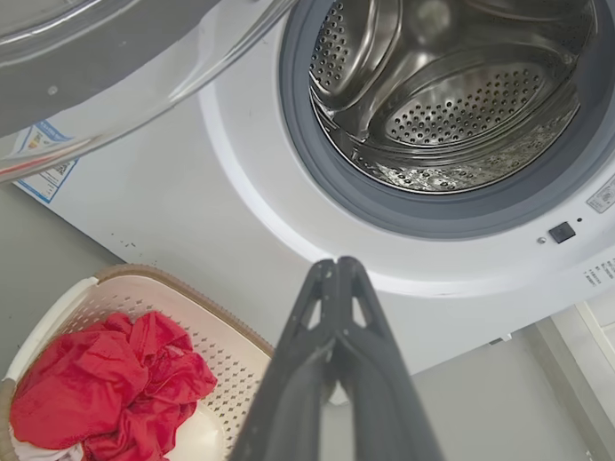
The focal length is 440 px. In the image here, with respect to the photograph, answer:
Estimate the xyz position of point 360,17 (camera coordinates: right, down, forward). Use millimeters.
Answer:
(88, -355, 728)

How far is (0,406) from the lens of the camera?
331mm

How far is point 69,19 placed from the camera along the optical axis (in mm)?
262

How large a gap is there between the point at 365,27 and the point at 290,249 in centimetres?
43.1

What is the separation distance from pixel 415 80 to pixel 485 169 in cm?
35.2

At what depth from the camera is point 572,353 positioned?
5.810ft

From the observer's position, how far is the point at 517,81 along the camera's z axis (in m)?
0.741

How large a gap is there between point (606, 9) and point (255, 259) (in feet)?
1.458

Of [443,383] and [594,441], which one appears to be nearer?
[443,383]

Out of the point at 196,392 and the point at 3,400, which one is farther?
the point at 196,392

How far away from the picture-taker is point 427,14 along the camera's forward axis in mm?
721

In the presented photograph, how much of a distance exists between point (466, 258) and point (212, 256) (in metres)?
0.319

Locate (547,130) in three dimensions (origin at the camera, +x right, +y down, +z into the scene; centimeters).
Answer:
(26.4, -11.2, 46.3)

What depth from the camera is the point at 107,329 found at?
0.495 m

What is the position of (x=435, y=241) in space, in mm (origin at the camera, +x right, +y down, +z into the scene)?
(154, 12, 519)

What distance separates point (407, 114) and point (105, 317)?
0.621 m

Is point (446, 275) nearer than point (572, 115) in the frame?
No

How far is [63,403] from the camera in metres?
0.414

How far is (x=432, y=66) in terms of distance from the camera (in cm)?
77.9

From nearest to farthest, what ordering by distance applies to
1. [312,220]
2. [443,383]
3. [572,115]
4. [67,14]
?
[67,14] < [572,115] < [312,220] < [443,383]

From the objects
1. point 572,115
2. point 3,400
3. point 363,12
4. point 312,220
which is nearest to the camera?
point 3,400

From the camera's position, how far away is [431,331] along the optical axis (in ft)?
1.913

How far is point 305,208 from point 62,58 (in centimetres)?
29.4
